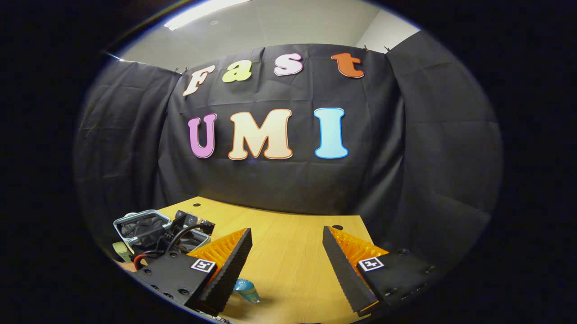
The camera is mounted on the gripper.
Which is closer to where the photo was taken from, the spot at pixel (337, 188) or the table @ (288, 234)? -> The table @ (288, 234)
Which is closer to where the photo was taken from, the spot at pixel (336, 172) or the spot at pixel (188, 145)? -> The spot at pixel (336, 172)
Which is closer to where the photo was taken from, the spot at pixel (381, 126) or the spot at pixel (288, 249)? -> The spot at pixel (288, 249)
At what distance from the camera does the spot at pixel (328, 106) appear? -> 71.7 centimetres
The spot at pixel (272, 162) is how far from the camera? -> 78.1 centimetres
